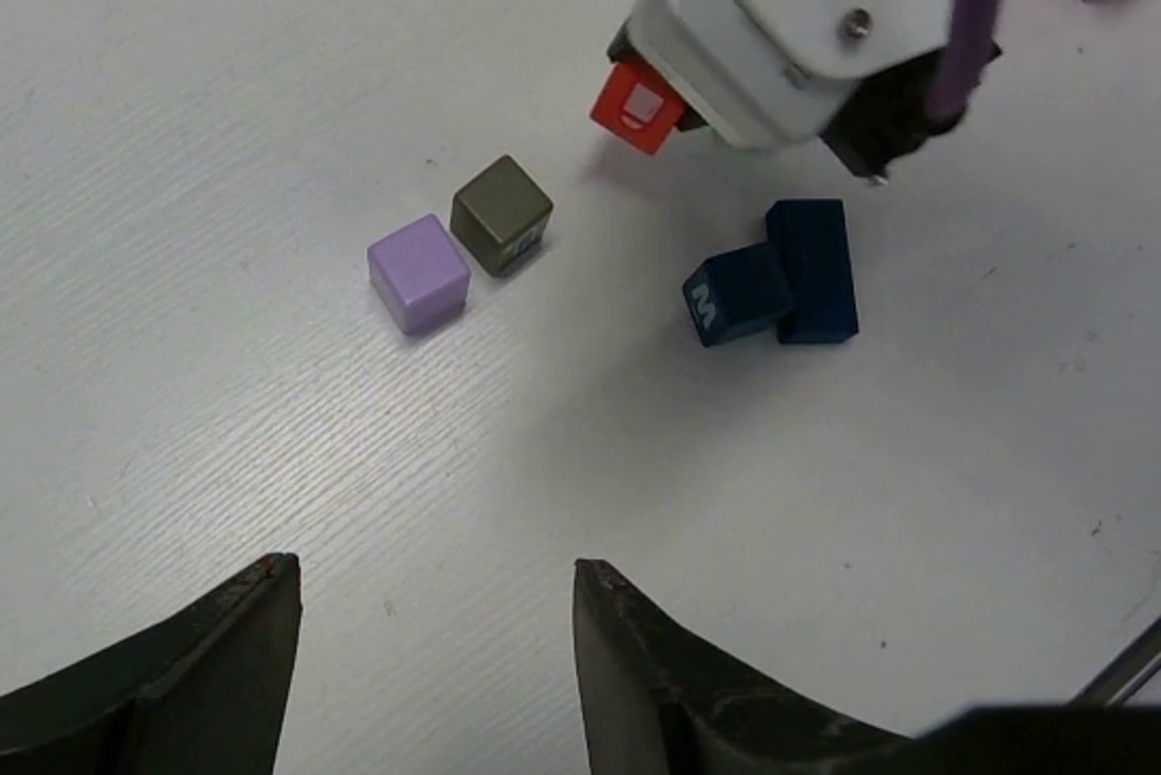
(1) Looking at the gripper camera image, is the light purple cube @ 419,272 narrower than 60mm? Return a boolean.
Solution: true
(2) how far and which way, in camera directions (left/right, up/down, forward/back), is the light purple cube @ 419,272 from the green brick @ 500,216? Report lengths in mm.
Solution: left: 31mm, then down: 23mm, then back: 6mm
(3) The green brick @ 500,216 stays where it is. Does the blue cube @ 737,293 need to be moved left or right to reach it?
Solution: left
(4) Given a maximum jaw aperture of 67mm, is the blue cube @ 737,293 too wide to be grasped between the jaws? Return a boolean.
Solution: false
